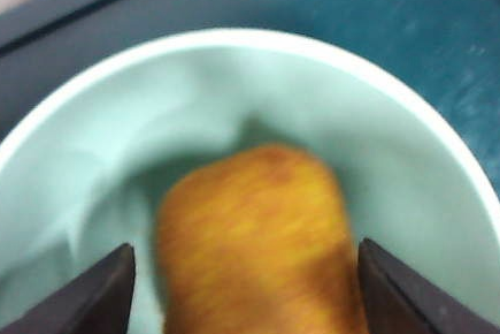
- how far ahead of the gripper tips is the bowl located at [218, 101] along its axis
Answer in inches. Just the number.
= 1.4
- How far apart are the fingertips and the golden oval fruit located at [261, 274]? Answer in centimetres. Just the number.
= 0.8
